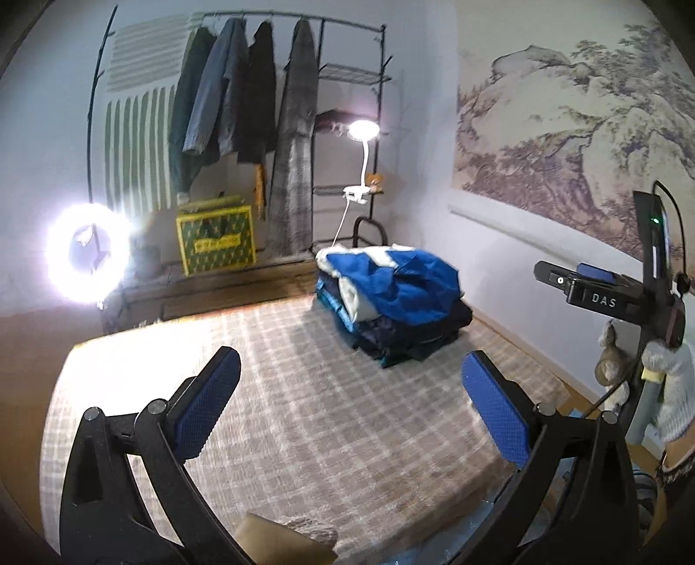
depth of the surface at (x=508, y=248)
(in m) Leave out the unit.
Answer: 1.060
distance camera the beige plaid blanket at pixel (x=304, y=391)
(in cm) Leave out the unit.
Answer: 47.4
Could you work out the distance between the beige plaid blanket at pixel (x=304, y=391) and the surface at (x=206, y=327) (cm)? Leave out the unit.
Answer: 32.8
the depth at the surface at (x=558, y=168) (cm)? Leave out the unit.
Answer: 74.2
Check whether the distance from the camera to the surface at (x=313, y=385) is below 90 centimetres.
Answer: Yes.
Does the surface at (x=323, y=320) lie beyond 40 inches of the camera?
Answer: No.
